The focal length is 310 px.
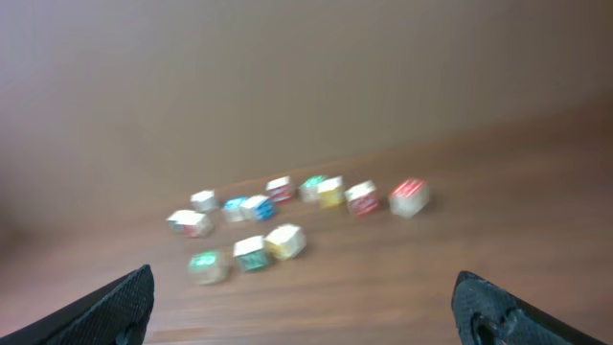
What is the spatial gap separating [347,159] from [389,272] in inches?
12.17

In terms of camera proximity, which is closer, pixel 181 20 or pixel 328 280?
pixel 328 280

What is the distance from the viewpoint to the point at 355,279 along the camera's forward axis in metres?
0.334

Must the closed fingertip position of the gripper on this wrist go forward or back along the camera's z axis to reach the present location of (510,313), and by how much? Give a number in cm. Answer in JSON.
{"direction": "back", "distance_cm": 2.5}

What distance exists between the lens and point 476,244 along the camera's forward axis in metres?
0.322

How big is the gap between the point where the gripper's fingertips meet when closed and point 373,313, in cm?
23.0

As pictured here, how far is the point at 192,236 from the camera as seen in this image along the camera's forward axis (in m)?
0.538

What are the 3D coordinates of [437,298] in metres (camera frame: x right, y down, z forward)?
(0.122, 0.116, 0.282)

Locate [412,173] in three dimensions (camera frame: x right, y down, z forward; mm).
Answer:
(169, 4, 483)

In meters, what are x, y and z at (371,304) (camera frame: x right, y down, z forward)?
(0.066, 0.129, 0.301)

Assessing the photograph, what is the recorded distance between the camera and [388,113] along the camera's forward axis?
0.572 meters

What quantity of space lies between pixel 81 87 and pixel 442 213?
27.92 inches

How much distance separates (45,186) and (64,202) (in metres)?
0.058

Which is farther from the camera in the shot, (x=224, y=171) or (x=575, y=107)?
(x=224, y=171)

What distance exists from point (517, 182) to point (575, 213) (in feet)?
0.247

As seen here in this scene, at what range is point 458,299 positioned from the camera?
0.092 metres

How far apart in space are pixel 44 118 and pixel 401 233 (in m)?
0.779

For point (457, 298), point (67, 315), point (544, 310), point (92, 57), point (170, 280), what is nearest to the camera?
point (67, 315)

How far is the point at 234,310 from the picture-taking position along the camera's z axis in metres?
0.353

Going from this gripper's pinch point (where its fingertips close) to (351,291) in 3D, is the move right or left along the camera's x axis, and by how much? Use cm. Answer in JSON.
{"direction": "right", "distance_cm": 5.0}

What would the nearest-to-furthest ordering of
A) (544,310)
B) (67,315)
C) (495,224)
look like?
1. (67,315)
2. (544,310)
3. (495,224)

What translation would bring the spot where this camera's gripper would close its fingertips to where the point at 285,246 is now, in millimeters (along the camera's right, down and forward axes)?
(-22, 60, 298)

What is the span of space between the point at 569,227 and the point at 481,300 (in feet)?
1.016

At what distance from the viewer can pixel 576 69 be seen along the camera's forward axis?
49.6cm

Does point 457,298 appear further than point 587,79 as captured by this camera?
No

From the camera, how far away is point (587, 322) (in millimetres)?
227

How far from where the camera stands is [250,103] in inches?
23.60
